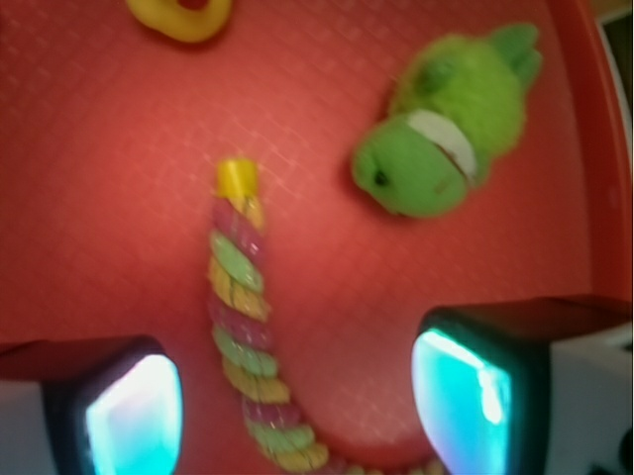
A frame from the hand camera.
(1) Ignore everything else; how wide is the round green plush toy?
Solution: 4.2 cm.
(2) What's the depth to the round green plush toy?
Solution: 9.2 cm.
